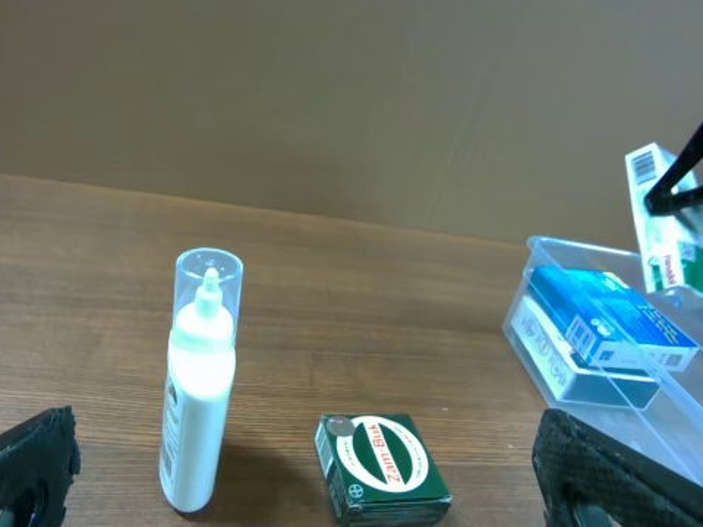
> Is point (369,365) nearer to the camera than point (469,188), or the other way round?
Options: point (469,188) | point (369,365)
point (369,365)
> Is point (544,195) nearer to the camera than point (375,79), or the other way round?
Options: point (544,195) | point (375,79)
point (375,79)
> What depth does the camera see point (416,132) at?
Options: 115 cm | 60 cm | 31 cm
60 cm
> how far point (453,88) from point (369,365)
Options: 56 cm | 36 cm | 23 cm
36 cm
